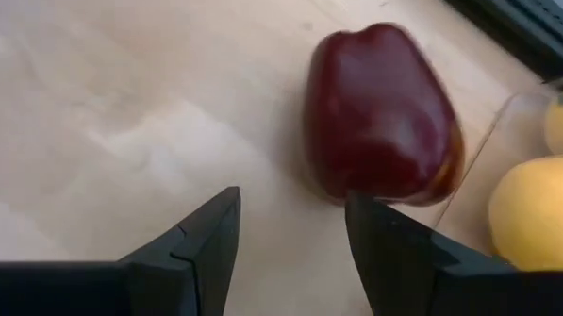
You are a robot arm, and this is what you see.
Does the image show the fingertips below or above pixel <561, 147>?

Below.

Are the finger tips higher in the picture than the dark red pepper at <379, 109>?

No.

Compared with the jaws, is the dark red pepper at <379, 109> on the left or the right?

Right.

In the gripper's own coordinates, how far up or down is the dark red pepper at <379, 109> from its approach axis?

Up 2.6 cm.

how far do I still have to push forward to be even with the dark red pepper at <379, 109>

2.6 cm.

